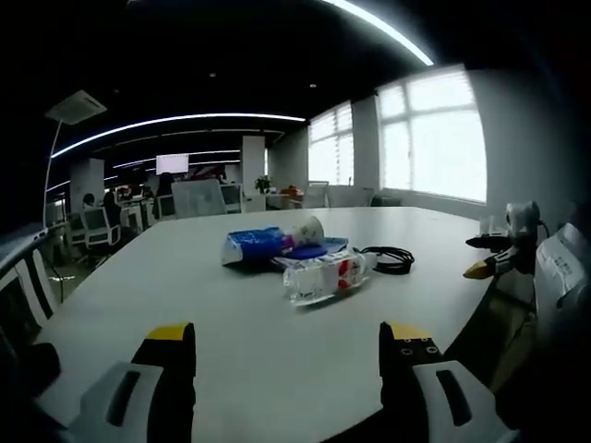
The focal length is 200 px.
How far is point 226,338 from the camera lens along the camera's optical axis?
196 millimetres

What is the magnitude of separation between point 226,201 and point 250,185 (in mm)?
3405

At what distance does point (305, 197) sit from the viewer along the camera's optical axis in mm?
2972

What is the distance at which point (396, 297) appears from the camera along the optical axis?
26.6cm

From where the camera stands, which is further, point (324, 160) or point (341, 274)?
point (324, 160)

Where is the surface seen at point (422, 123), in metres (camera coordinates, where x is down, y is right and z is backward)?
(-1.478, 1.730, -1.838)

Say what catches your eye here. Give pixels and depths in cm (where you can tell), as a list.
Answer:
- coiled black cable [388,259]
- white table [231,314]: 24.2 cm
- red label [343,270]: 27.7 cm
- blue packet [254,247]: 35.6 cm

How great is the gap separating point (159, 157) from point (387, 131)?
3.878 metres

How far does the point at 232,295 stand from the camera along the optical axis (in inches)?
11.34

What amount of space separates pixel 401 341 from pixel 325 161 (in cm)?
461.7

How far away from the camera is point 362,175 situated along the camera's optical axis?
3204 mm

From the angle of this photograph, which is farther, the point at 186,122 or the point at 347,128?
the point at 186,122

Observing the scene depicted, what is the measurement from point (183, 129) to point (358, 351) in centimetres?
612.1

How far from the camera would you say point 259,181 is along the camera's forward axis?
387.5 centimetres

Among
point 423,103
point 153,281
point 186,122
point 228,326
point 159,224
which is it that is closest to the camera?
point 228,326

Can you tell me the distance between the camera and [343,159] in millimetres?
3668

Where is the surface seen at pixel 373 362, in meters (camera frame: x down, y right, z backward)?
(0.129, 0.083, -0.154)

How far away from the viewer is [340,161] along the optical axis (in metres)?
3.791
